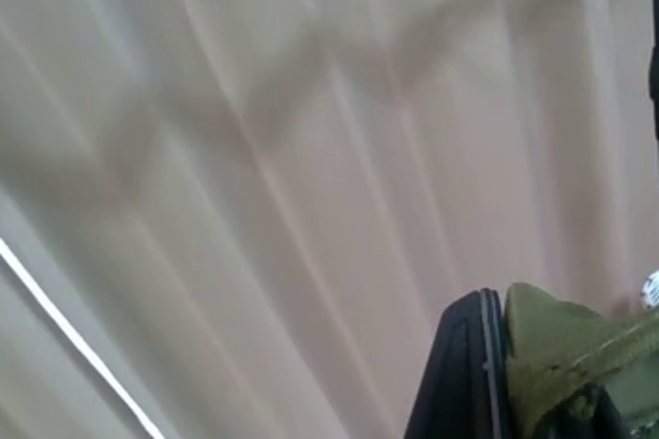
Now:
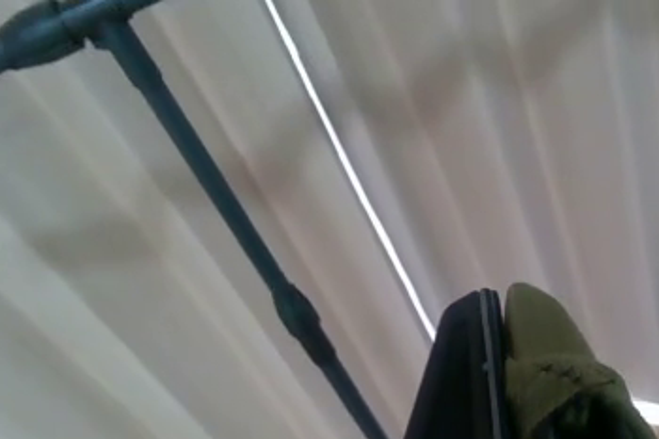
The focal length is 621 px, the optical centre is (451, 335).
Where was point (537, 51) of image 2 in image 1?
[262, 113]
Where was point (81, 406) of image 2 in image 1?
out of view
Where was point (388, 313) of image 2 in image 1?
[109, 436]
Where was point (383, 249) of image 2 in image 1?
[83, 355]
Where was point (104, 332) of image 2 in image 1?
out of view
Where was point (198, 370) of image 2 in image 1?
out of view
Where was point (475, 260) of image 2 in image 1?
[225, 359]
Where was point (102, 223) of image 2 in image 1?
out of view
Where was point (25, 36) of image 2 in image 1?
out of view
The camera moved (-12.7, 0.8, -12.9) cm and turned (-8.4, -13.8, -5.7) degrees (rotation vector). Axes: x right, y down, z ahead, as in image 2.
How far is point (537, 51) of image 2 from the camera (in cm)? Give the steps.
Same point in image 1: (262, 113)
Lens distortion: small
Corrected for the turn = (262, 113) rotated by (8.4, 13.8, 5.7) degrees = (438, 4)
Parallax in x = 438 - 537 = -99 px
Pixels from centre = 438 - 451 = -13 px
Depth = (focal length * move right - pixels from centre * move ahead) / parallax = (621 * (-12.7) - (-13) * (-12.9)) / (-99) = (-7886.7 - 167.7) / (-99) = -8054.4 / (-99) = 81.4 cm
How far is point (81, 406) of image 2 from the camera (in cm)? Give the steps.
Same point in image 1: out of view, so can't triangulate
Depth ≈ 92.9 cm
